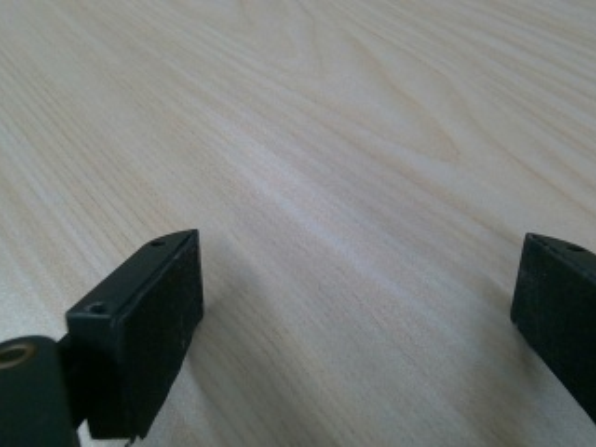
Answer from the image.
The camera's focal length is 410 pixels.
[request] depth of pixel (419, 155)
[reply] About 12.6 cm from the camera.
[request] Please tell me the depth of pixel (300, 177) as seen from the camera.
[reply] Pixel (300, 177) sits about 12.3 cm away.
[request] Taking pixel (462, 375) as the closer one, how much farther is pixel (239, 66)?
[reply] My estimate is 5.6 cm.
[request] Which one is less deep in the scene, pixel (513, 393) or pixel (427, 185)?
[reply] Pixel (513, 393) is nearer.
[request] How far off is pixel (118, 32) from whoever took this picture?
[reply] I'd say 16.3 cm.
